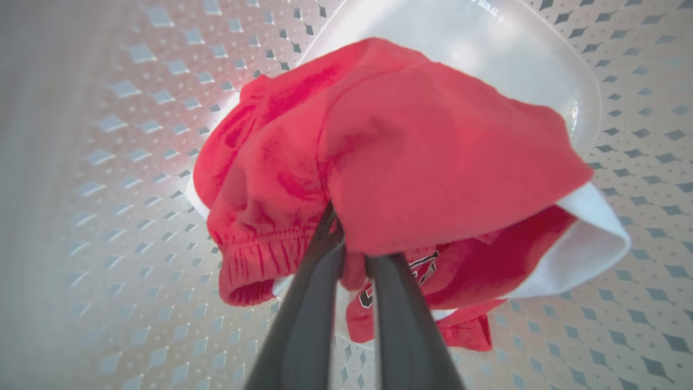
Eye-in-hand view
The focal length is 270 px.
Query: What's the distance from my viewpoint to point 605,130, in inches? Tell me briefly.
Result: 6.6 in or so.
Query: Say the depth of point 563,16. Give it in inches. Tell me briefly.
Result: Approximately 5.7 in.
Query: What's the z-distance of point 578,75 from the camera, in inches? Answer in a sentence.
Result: It's 6.5 in away.
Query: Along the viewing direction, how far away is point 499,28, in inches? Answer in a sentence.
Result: It's about 6.6 in away.
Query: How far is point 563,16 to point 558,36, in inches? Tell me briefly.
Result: Estimated: 0.5 in.
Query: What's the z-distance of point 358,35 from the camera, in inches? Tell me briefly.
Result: Somewhere near 6.8 in.
